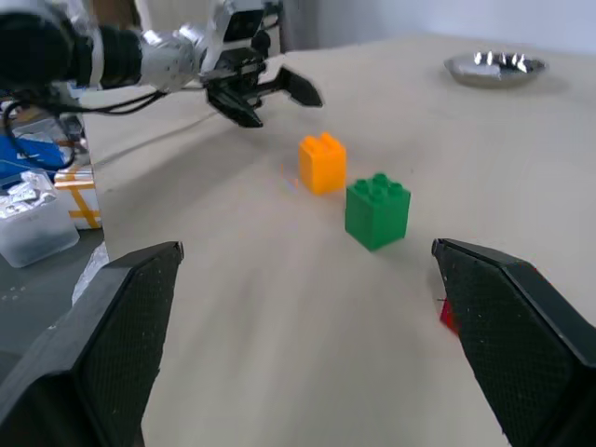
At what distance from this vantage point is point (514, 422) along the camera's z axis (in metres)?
0.068

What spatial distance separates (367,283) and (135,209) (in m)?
0.211

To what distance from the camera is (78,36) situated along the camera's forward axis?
1.007 feet

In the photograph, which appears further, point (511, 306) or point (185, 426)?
point (185, 426)

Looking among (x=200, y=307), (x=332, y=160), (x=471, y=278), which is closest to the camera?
(x=471, y=278)

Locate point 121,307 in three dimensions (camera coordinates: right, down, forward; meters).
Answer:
(-0.031, 0.015, 0.066)

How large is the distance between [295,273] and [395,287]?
0.064 metres

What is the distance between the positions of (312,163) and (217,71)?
0.168 meters

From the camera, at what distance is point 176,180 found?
1.171 feet

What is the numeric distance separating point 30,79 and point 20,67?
0.011 metres

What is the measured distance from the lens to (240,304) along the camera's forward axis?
22.6 cm

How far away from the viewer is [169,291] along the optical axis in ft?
0.297

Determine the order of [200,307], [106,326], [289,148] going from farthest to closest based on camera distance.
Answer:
[289,148] > [200,307] > [106,326]

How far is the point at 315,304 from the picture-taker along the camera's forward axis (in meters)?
0.221

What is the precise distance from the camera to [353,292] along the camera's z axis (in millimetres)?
226

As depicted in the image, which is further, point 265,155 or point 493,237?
point 265,155

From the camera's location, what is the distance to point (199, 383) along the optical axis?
185 millimetres

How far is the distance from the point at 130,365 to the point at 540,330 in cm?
7.3

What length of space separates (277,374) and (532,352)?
0.468ft

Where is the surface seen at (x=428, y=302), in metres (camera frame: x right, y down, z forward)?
(0.079, 0.047, 0.215)

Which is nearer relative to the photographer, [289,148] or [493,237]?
[493,237]

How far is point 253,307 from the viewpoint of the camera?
22.3 centimetres

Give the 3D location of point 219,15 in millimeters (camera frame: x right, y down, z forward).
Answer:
(-72, -199, 352)
